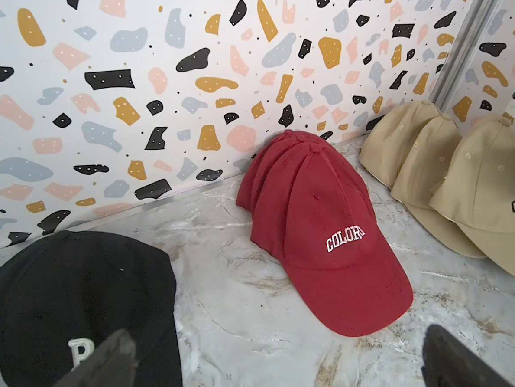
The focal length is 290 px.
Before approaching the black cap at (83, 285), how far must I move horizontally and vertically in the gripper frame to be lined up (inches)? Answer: left by 7.7 inches, then down by 5.3 inches
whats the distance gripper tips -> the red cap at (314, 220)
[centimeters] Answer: 29.6 centimeters
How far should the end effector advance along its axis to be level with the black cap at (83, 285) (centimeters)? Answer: 15.4 centimeters
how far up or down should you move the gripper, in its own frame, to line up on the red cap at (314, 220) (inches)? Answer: down by 5.3 inches
